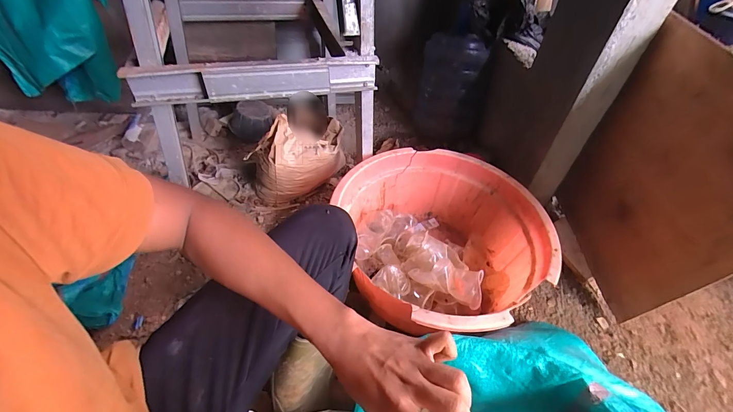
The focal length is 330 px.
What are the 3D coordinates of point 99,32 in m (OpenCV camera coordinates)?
(-0.878, -0.573, 1.071)

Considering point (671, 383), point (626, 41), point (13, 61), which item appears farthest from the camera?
point (13, 61)

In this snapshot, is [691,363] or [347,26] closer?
[347,26]

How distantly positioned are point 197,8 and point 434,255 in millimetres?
1260

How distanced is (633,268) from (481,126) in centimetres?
69.7

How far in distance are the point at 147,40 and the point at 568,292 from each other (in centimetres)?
125.5

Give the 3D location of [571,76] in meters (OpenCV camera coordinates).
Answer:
(0.643, -0.405, 1.021)

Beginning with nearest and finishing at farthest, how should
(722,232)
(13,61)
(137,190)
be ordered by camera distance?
(137,190)
(722,232)
(13,61)

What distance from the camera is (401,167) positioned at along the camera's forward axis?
1.009 m

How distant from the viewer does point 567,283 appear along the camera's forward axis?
100.0 cm

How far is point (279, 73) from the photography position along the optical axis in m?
0.738

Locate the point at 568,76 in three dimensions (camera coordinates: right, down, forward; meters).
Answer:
(0.643, -0.413, 1.036)

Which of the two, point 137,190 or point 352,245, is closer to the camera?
point 137,190

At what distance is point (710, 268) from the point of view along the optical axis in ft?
2.189

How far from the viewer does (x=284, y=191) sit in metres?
1.100

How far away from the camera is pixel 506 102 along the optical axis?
1203 mm

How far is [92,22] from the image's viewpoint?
1.046 m

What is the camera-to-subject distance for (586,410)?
52.6 cm

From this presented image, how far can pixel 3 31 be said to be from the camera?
1.051 metres

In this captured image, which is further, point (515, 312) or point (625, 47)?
point (515, 312)

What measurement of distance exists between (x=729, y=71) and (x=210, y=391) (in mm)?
1013

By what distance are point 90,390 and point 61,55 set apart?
1.307 metres

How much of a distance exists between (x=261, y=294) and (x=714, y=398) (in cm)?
113.1
